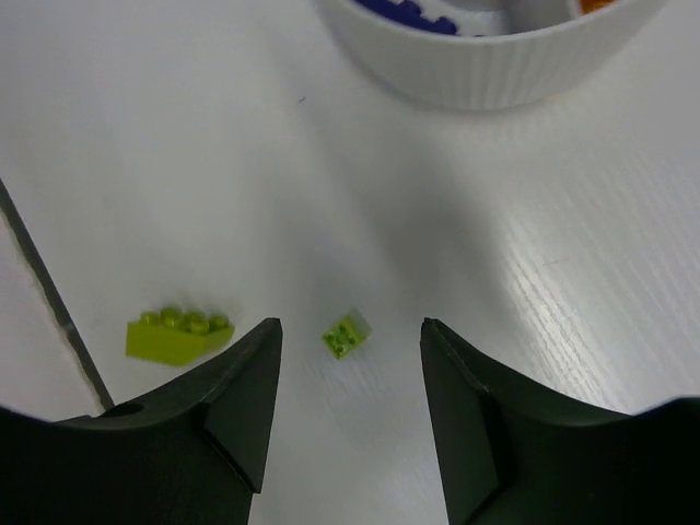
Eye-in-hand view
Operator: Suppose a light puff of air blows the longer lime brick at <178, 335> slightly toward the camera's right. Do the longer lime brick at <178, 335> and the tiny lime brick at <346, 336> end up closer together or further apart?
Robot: closer together
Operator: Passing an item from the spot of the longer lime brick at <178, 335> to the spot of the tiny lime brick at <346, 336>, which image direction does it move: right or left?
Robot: right
